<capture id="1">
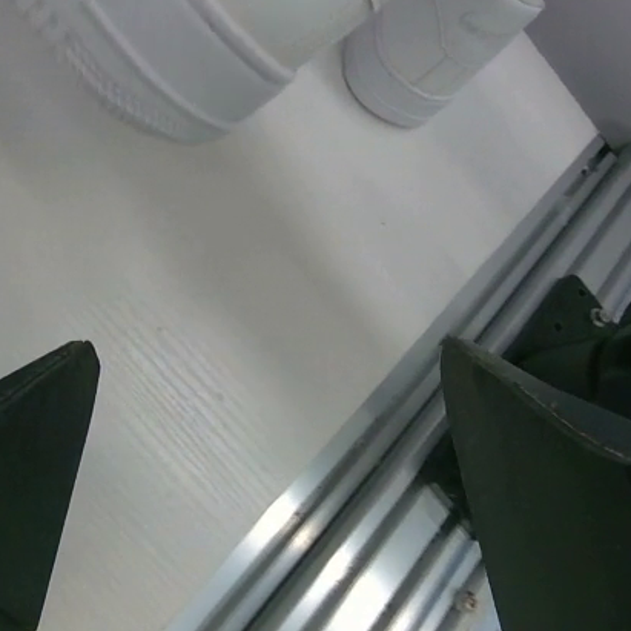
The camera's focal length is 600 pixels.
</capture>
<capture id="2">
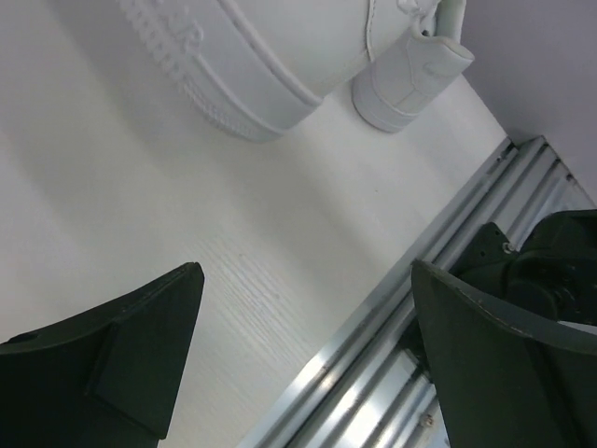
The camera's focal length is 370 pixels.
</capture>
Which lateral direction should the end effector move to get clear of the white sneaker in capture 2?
left
